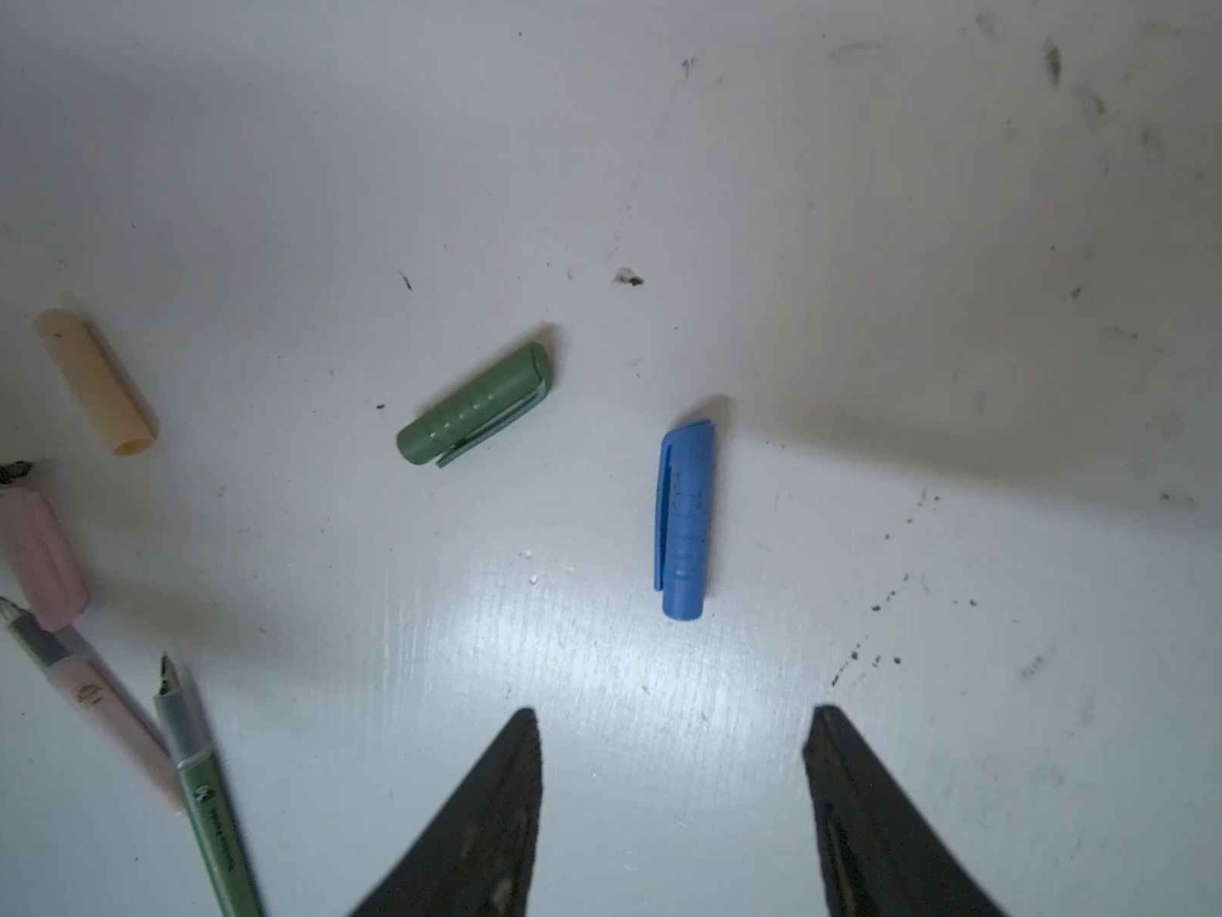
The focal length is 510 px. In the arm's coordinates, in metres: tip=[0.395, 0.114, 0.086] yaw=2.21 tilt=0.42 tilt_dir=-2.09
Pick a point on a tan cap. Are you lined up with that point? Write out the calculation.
Tan cap: pixel (94, 380)
Where the gripper would land: (706, 597)
Offset right in the picture ~ -0.236 m
Offset up in the picture ~ 0.065 m
Picture right, in the arm's axes = (cos(yaw), sin(yaw)) = (cos(2.21), sin(2.21)) = (-0.597, 0.803)
Picture up, in the arm's axes = (-sin(yaw), cos(yaw)) = (-0.803, -0.597)
Move = offset right * picture right + offset up * picture up = -0.236 * (-0.597, 0.803) + 0.065 * (-0.803, -0.597) = (0.089, -0.228) m
Goal = tip + move = (0.395, 0.114) + (0.089, -0.228) = (0.484, -0.114) m
Length of the move = sqrt(0.089**2 + (-0.228)**2) = 0.245 m
Lined up (within 0.02 m)? 0.245 >= 0.02, so no
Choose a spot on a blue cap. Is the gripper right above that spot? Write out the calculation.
Blue cap: pixel (684, 524)
Where the gripper would land: (706, 597)
Offset right in the picture ~ -0.006 m
Offset up in the picture ~ 0.022 m
Picture right, in the arm's axes = (cos(yaw), sin(yaw)) = (cos(2.21), sin(2.21)) = (-0.597, 0.803)
Picture up, in the arm's axes = (-sin(yaw), cos(yaw)) = (-0.803, -0.597)
Move = offset right * picture right + offset up * picture up = -0.006 * (-0.597, 0.803) + 0.022 * (-0.803, -0.597) = (-0.014, -0.018) m
Goal = tip + move = (0.395, 0.114) + (-0.014, -0.018) = (0.381, 0.096) m
Length of the move = sqrt((-0.014)**2 + (-0.018)**2) = 0.023 m
Lined up (within 0.02 m)? 0.023 >= 0.02, so no
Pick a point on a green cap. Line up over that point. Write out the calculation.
Green cap: pixel (475, 405)
Where the gripper would land: (706, 597)
Offset right in the picture ~ -0.075 m
Offset up in the picture ~ 0.055 m
Picture right, in the arm's axes = (cos(yaw), sin(yaw)) = (cos(2.21), sin(2.21)) = (-0.597, 0.803)
Picture up, in the arm's axes = (-sin(yaw), cos(yaw)) = (-0.803, -0.597)
Move = offset right * picture right + offset up * picture up = -0.075 * (-0.597, 0.803) + 0.055 * (-0.803, -0.597) = (0.001, -0.093) m
Goal = tip + move = (0.395, 0.114) + (0.001, -0.093) = (0.396, 0.021) m
Length of the move = sqrt(0.001**2 + (-0.093)**2) = 0.093 m
Lined up to begin with (within 0.02 m)? 0.093 >= 0.02, so no
